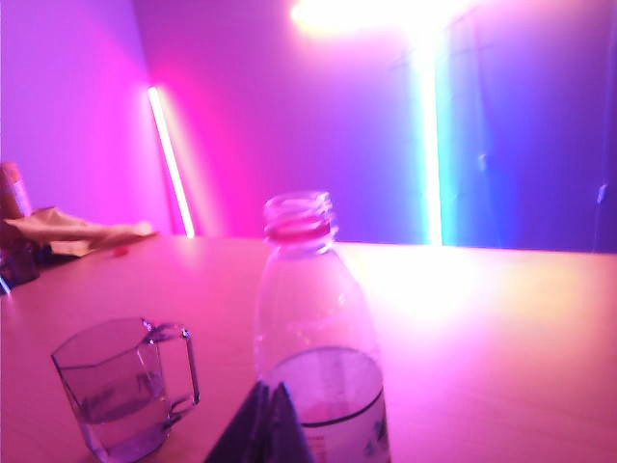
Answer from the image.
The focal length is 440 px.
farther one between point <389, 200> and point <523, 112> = point <389, 200>
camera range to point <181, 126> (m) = 2.6
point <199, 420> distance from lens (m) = 0.4
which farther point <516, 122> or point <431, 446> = point <516, 122>
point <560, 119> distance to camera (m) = 1.6
